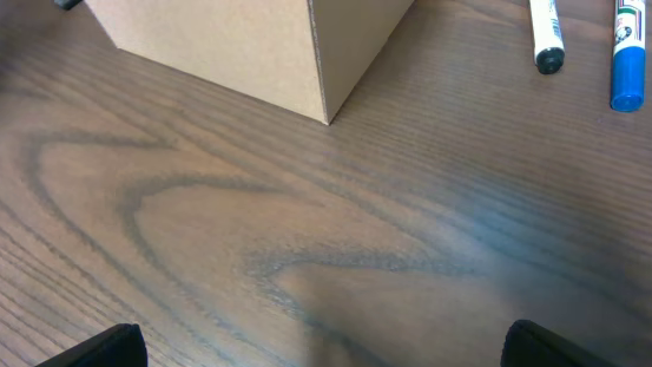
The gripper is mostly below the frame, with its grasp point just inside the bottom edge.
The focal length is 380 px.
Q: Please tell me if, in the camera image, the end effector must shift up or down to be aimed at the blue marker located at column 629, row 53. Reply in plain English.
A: To point right at the blue marker located at column 629, row 53, the image-frame shift for the gripper is up.
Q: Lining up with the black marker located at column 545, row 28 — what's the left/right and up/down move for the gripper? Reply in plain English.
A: The sideways and vertical offset from the gripper's axis to the black marker located at column 545, row 28 is 5.5 inches to the right and 3.0 inches up.
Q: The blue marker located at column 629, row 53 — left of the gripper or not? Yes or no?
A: No
